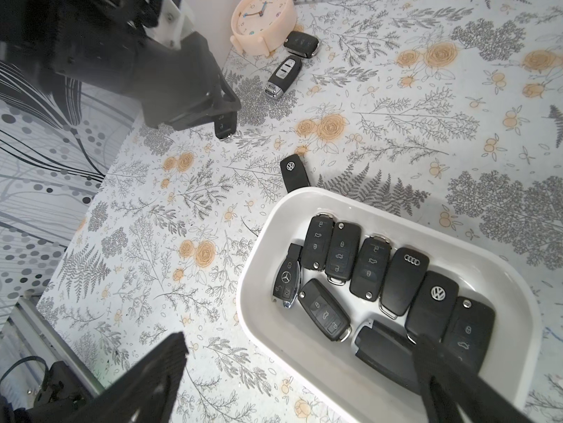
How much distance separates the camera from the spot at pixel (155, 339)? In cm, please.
~37.5 cm

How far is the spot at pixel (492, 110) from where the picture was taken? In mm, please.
~264 mm

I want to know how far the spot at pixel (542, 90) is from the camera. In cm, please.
~24.8 cm

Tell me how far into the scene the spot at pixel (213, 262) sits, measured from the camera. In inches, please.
~14.6 in

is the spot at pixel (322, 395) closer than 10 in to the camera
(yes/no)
Yes

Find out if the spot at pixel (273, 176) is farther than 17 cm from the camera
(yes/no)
Yes

